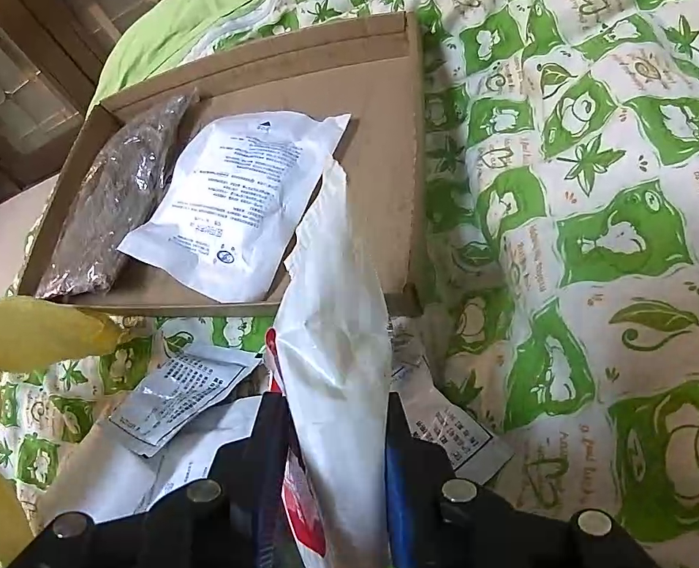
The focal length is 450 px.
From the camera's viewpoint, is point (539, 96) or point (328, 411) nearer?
point (328, 411)

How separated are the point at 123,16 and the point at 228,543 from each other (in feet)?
4.441

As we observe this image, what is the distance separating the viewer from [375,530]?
0.299 ft

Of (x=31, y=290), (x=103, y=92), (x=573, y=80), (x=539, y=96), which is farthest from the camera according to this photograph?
(x=103, y=92)

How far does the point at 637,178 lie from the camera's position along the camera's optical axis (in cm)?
13.1

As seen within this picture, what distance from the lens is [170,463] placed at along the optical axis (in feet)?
0.608

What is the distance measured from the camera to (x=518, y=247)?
163 mm

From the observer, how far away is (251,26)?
1.181 ft

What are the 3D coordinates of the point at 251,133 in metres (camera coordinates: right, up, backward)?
(-0.065, 0.101, -0.287)

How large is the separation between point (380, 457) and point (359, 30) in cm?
28.5

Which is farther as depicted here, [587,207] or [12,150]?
[12,150]

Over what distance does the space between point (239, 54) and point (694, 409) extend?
351 millimetres

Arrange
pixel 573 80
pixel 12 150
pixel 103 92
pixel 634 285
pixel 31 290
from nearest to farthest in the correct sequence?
1. pixel 634 285
2. pixel 573 80
3. pixel 31 290
4. pixel 103 92
5. pixel 12 150

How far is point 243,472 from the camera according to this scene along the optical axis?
3.24 inches

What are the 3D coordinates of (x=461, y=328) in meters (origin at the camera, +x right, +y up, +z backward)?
(0.051, -0.020, -0.200)

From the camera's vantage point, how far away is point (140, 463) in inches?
7.52

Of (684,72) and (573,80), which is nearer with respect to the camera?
(684,72)

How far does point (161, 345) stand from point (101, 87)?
395 mm

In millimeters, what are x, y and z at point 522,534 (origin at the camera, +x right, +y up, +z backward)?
(30, -43, -66)

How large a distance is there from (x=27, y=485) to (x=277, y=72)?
1.189 ft

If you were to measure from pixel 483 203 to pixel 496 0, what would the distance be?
15.8 centimetres

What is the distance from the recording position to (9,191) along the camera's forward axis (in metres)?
1.627

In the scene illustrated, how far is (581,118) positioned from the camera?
16.8cm
